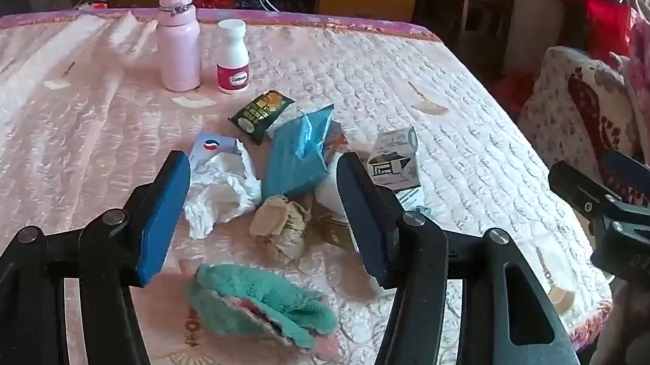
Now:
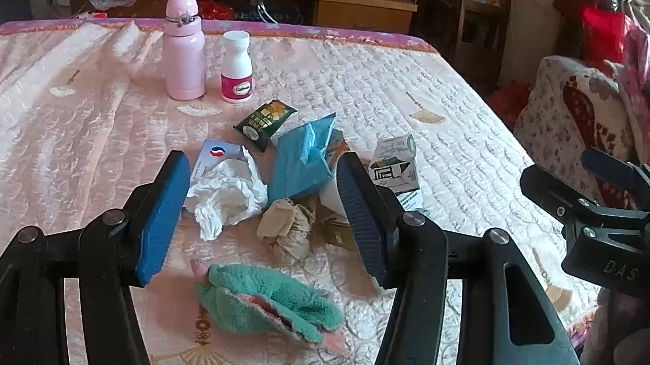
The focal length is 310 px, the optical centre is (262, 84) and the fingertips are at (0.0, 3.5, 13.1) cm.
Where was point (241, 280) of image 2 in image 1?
[230, 282]
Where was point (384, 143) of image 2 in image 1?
[384, 136]
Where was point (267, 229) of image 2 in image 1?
[260, 227]
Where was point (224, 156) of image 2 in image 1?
[217, 150]
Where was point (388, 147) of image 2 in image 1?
[388, 141]
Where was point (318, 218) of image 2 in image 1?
[314, 215]
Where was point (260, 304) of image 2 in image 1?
[249, 308]
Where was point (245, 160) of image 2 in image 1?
[239, 154]
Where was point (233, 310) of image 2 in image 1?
[221, 313]
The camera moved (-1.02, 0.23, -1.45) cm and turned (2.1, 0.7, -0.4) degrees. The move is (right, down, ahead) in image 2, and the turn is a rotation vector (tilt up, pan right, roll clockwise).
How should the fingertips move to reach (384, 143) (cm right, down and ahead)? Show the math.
Match in image 1: (384, 136)
Lens distortion: small
Without the rotation = (384, 136) rotated by (-2.1, -0.7, 0.4) degrees = (380, 148)
Shift in y = 148 - 143 = 5 px, too small to triangulate
Depth by eye ~ 31.2 cm
Right of the camera ~ 13.2 cm
Down from the camera ~ 6.3 cm
Offset = (right, down, depth) - fingertips = (13.2, 6.3, 31.2) - (0.0, 3.5, 13.1) = (13.2, 2.8, 18.1) cm
Between the fingers? no
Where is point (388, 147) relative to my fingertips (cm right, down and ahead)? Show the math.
Match in image 1: (388, 141)
Lens distortion: small
Without the rotation = (388, 141) rotated by (-2.1, -0.7, 0.4) degrees = (384, 153)
Shift in y = 153 - 147 = 6 px, too small to triangulate
Depth by eye ~ 29.9 cm
Right of the camera ~ 13.1 cm
Down from the camera ~ 6.5 cm
Offset = (right, down, depth) - fingertips = (13.1, 6.5, 29.9) - (0.0, 3.5, 13.1) = (13.1, 3.0, 16.8) cm
Between the fingers? no
